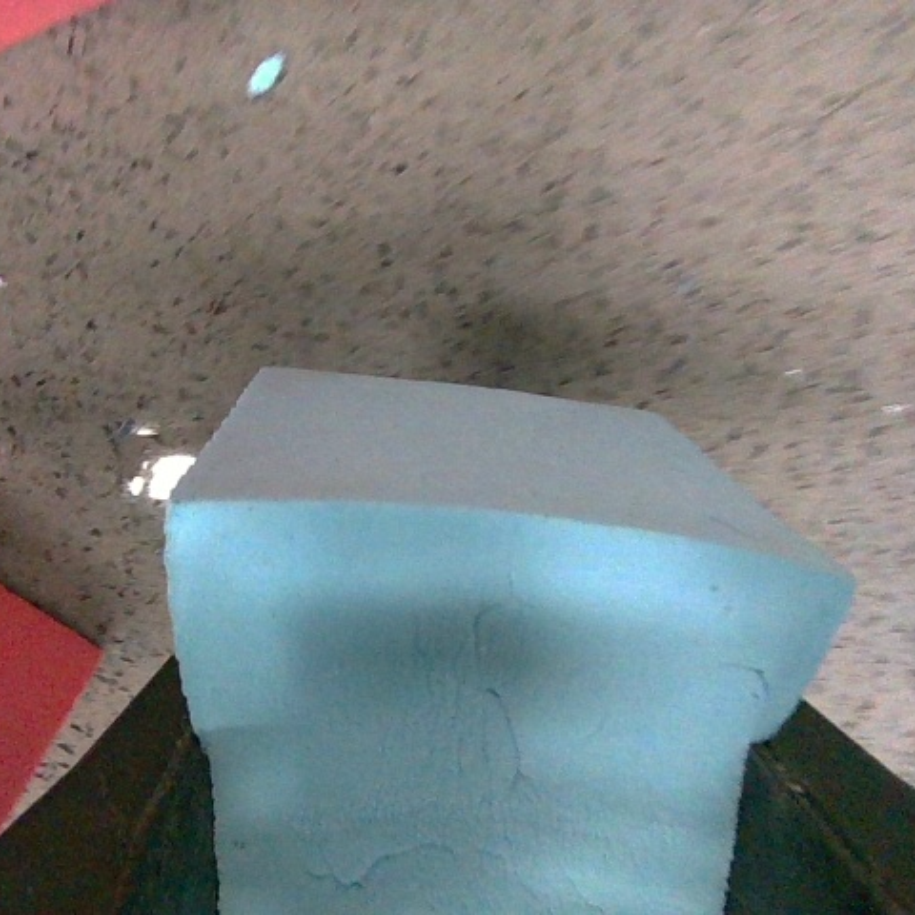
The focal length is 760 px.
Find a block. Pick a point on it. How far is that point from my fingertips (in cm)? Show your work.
Where the fingertips would meet: at (449, 606), depth ≈ 10.2 cm
Block: at (494, 633), depth ≈ 6.7 cm
Forward = object depth - fingertip depth = 6.7 - 10.2 = -3.5 cm
Right of the fingertips ≈ 0.1 cm
Down from the fingertips ≈ -0.4 cm
Distance = √(forward² + right² + down²) = √((-3.5)² + 0.1² + (-0.4)²) = 3.5 cm
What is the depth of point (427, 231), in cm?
14.9
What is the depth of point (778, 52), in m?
0.147
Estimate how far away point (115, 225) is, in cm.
14.4
